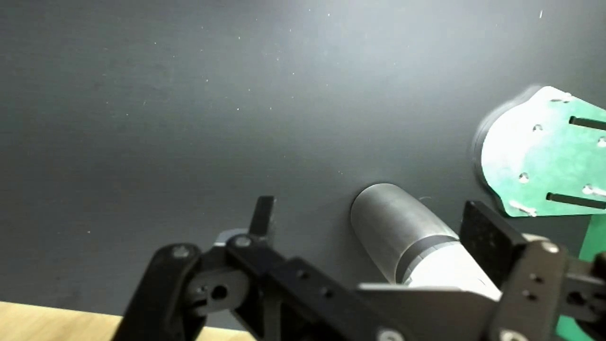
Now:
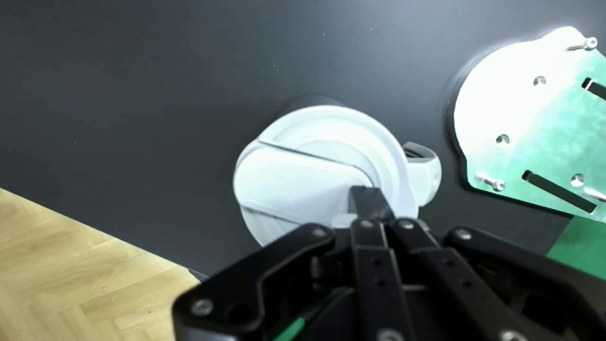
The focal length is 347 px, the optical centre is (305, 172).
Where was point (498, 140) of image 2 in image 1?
[520, 178]
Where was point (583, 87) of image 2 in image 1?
[570, 123]
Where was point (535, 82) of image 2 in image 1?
[534, 129]
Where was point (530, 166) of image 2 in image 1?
[549, 189]
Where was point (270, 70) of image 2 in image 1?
[336, 176]
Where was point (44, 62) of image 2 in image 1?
[169, 220]
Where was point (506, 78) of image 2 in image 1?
[512, 133]
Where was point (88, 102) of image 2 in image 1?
[206, 239]
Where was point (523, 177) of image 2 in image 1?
[547, 198]
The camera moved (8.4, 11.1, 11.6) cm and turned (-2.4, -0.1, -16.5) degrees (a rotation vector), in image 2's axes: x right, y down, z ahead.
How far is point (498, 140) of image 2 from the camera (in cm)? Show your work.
In image 1: (520, 178)
Lens distortion: small
With the camera's turn undone = (520, 178) rotated by (2.4, 0.1, 16.5) degrees = (512, 224)
Shift in y = 224 - 140 = 84 px
Pixels from centre = 224 - 172 = 52 px
Depth = (focal length * move down - pixels from centre * move ahead) / shift = (347 * 11.1 - 52 * 11.6) / 84 = (3851.7 - 603.2) / 84 = 3248.5 / 84 = 38.7 cm
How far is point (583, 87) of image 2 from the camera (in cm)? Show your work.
In image 1: (570, 123)
Lens distortion: small
With the camera's turn undone = (570, 123) rotated by (2.4, 0.1, 16.5) degrees = (577, 186)
Shift in y = 186 - 87 = 99 px
Pixels from centre = 186 - 172 = 14 px
Depth = (focal length * move down - pixels from centre * move ahead) / shift = (347 * 11.1 - 14 * 11.6) / 99 = (3851.7 - 162.4) / 99 = 3689.3 / 99 = 37.3 cm
